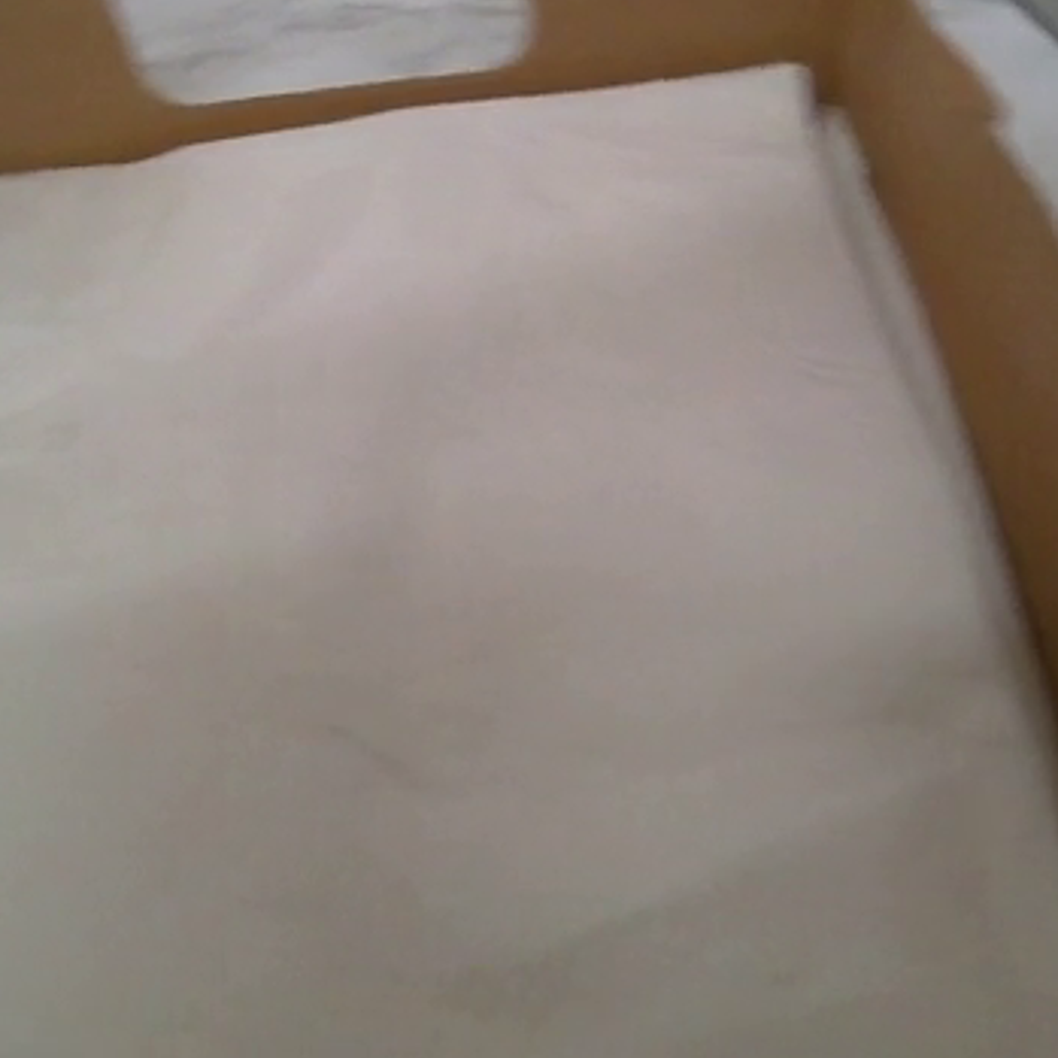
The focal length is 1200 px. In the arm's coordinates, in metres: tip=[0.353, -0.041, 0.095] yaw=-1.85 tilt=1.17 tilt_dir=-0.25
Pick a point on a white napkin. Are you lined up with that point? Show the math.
White napkin: at (401, 562)
Going straight down, the gripper lands at: (568, 1033)
Error right in the image ≈ -0.024 m
Error up in the image ≈ 0.064 m
Image right, in the arm's axes = (cos(yaw), sin(yaw)) = (cos(-1.85), sin(-1.85)) = (-0.276, -0.961)
Image up, in the arm's axes = (-sin(yaw), cos(yaw)) = (0.961, -0.276)
Move = error right × image right + error up × image up = -0.024 × (-0.276, -0.961) + 0.064 × (0.961, -0.276) = (0.068, 0.005) m
Target = tip + move = (0.353, -0.041) + (0.068, 0.005) = (0.421, -0.036) m
Length of the move = √(0.068² + 0.005²) = 0.068 m
Lined up (within 0.02 m)? 0.068 ≥ 0.02, so no
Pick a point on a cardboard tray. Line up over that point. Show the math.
Cardboard tray: at (10, 77)
Going straight down, the gripper lands at: (568, 1033)
Error right in the image ≈ -0.105 m
Error up in the image ≈ 0.166 m
Image right, in the arm's axes = (cos(yaw), sin(yaw)) = (cos(-1.85), sin(-1.85)) = (-0.276, -0.961)
Image up, in the arm's axes = (-sin(yaw), cos(yaw)) = (0.961, -0.276)
Move = error right × image right + error up × image up = -0.105 × (-0.276, -0.961) + 0.166 × (0.961, -0.276) = (0.189, 0.055) m
Target = tip + move = (0.353, -0.041) + (0.189, 0.055) = (0.542, 0.014) m
Length of the move = √(0.189² + 0.055²) = 0.197 m
Already lined up (within 0.02 m)? 0.197 ≥ 0.02, so no
